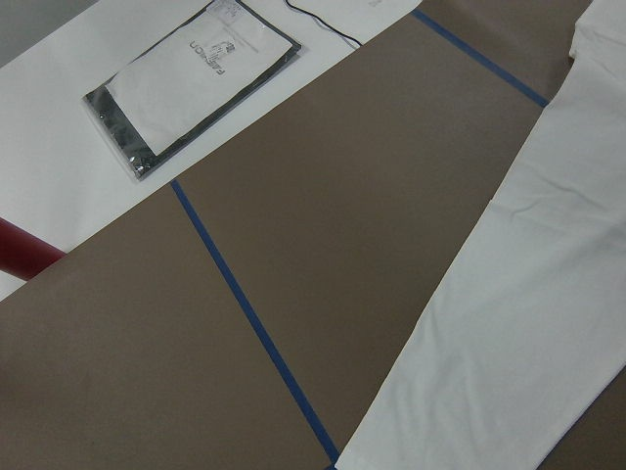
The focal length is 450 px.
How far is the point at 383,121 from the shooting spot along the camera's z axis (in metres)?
0.587

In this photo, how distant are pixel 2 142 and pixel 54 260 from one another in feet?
1.361

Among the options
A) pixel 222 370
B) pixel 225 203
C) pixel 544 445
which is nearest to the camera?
pixel 544 445

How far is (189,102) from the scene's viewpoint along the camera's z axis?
0.848 m

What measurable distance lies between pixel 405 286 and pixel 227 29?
2.313ft

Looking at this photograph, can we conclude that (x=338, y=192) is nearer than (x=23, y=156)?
Yes

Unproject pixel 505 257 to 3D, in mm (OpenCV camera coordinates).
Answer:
(196, 20, 466)

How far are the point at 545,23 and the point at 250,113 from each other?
1.531 ft

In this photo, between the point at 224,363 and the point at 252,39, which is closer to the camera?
the point at 224,363

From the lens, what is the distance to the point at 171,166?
2.564 ft

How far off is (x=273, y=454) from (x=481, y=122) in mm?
437

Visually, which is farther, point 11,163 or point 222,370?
point 11,163

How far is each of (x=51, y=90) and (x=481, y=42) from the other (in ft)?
2.838

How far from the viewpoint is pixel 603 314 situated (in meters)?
0.420

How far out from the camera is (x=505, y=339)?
1.411ft

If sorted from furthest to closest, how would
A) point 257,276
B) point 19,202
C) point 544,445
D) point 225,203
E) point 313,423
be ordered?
point 19,202
point 225,203
point 257,276
point 313,423
point 544,445

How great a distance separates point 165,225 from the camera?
1.935 feet

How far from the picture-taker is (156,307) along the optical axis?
0.535m

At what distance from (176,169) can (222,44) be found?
302 millimetres

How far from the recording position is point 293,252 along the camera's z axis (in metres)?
0.528

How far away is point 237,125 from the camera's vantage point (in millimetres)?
793

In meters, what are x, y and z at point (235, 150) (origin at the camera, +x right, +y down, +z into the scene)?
(-0.107, -0.120, 0.624)

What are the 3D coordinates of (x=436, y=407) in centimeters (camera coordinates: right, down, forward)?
(11.3, 15.6, 41.7)
